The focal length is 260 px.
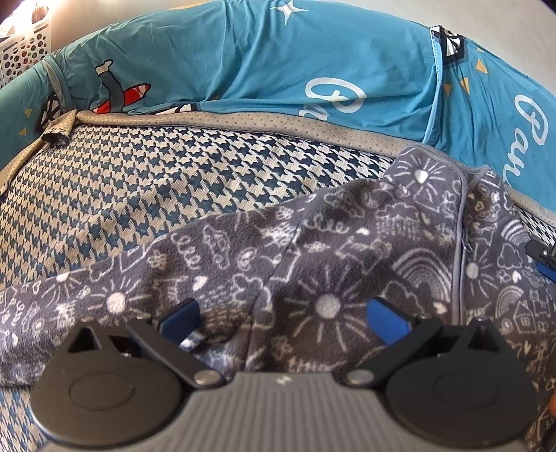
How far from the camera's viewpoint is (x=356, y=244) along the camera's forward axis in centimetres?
17.6

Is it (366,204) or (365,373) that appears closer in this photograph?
(365,373)

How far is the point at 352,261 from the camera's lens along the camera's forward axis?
0.167 metres

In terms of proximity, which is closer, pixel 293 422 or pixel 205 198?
pixel 293 422

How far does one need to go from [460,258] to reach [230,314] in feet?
0.634

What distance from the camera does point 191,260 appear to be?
0.181 meters

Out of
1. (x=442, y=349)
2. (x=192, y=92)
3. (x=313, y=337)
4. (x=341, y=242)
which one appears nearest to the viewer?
(x=442, y=349)

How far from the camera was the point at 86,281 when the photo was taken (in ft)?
0.557

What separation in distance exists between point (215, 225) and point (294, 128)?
0.576ft

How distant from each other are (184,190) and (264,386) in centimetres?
22.7

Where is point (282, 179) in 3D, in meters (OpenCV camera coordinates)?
(-0.001, -0.061, 0.256)

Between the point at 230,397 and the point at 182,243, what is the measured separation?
15.3 centimetres

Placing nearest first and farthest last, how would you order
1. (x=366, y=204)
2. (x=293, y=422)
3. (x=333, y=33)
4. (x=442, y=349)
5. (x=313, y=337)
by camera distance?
(x=293, y=422), (x=442, y=349), (x=313, y=337), (x=366, y=204), (x=333, y=33)

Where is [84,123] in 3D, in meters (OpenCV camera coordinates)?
(-0.376, -0.220, 0.343)

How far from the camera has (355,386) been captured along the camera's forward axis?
57 millimetres

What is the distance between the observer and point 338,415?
0.047 metres

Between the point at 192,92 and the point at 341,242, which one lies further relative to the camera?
the point at 192,92

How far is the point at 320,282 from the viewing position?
16.1cm

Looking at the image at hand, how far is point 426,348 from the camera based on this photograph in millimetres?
75

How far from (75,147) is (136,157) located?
15.4 cm

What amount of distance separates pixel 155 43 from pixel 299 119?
10.65 inches

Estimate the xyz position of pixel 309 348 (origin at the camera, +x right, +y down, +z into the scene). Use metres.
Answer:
(0.015, 0.064, 0.143)

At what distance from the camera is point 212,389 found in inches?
2.25
